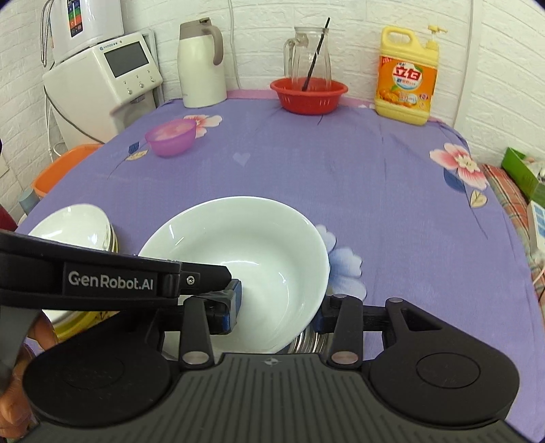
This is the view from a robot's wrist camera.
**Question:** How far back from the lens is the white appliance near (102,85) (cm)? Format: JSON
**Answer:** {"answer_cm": 53.1}

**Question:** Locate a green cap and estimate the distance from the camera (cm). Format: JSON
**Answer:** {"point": null, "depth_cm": null}

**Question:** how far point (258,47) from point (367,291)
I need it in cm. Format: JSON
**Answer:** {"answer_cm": 68.7}

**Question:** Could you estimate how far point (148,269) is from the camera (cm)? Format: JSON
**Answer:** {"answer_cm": 7.4}

